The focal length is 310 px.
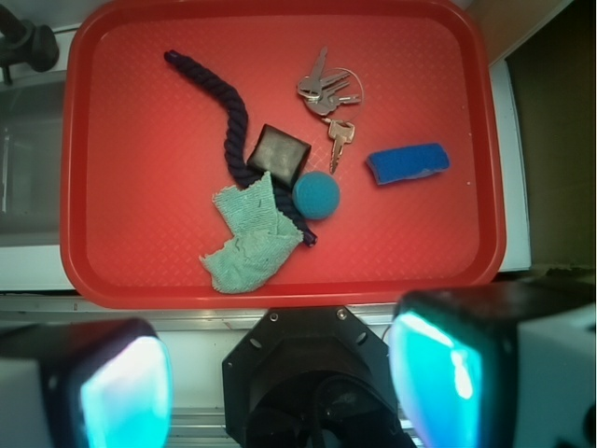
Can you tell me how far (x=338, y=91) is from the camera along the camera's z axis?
0.969 ft

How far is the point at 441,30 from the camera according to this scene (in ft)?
1.001

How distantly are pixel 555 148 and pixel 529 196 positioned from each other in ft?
0.174

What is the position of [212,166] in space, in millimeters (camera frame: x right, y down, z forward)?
(-67, -58, 289)

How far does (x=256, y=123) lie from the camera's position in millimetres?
292

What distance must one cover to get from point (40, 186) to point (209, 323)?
21.5cm

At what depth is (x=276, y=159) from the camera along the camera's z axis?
0.875 feet

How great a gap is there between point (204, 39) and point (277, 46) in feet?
0.238

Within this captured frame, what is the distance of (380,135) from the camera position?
0.969ft

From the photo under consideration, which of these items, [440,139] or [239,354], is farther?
[440,139]

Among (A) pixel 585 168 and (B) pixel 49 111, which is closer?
(A) pixel 585 168

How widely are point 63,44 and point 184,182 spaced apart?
20.6 centimetres

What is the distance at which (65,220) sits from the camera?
27.0 cm

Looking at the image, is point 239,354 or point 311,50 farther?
point 311,50

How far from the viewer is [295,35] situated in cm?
29.9

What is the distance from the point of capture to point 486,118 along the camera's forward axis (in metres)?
0.288

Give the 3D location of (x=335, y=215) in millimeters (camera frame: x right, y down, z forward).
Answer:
(49, -13, 290)

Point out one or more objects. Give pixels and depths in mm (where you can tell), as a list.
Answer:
- blue cloth (247,245): 261 mm
- navy rope (215,85)
- black squarish fob (277,154): 267 mm
- bright blue block (408,161): 276 mm
- teal knitted ball (317,196): 258 mm
- metal keys (326,88): 294 mm
